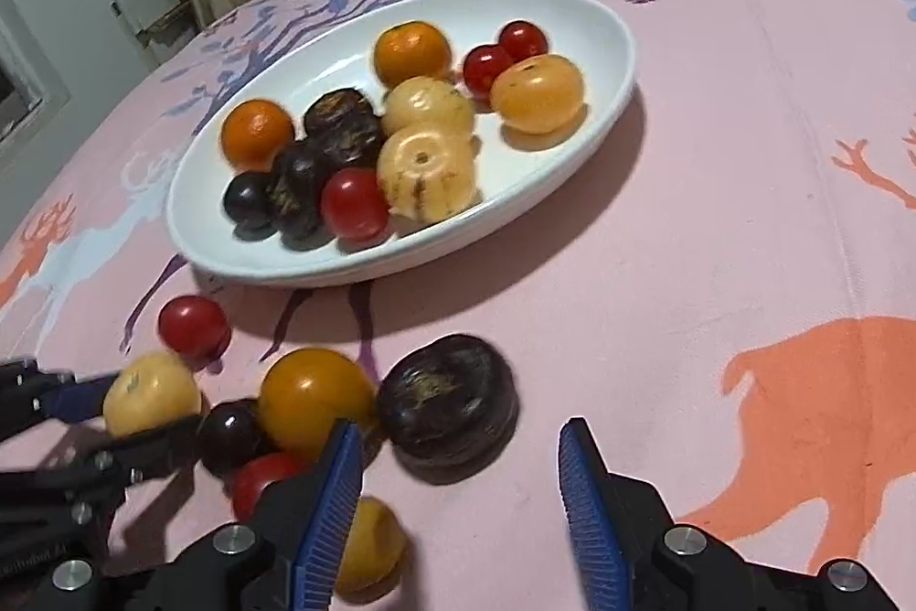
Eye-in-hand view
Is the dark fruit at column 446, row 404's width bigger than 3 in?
nope
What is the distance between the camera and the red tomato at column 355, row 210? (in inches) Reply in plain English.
Seen from the camera, the red tomato at column 355, row 210 lies at a depth of 8.8 in.
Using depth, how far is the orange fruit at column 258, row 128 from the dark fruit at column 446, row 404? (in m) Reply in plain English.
A straight line from the orange fruit at column 258, row 128 to the dark fruit at column 446, row 404 would be 0.201 m long.
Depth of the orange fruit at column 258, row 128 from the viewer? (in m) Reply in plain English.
Seen from the camera, the orange fruit at column 258, row 128 lies at a depth of 0.281 m.
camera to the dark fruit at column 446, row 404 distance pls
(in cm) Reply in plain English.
Along the camera's viewing axis, the dark fruit at column 446, row 404 is 15.9 cm out.
